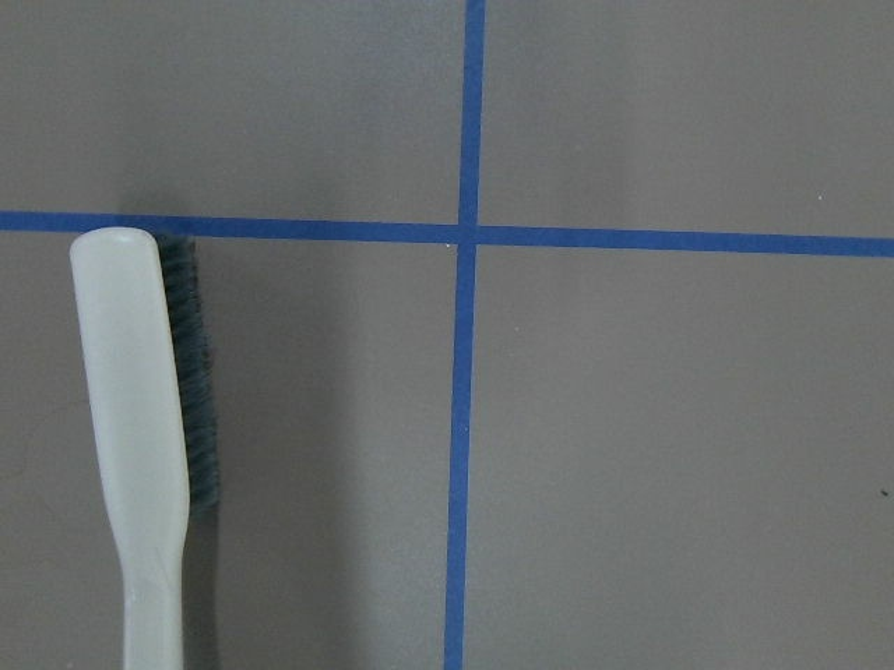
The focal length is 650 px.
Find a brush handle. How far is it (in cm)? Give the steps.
Location: (116, 268)
Opposite edges: (98, 454), (183, 443)
Size in the image = √((183 − 98)² + (454 − 443)²) = 86 px
Physical size ≈ 3.7 cm
Distance = focal length × physical size / size in the image = 650 × 3.7 / 86 = 28.0 cm
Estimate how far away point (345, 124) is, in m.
0.333
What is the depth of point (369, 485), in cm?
34.2
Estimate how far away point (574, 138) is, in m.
0.336
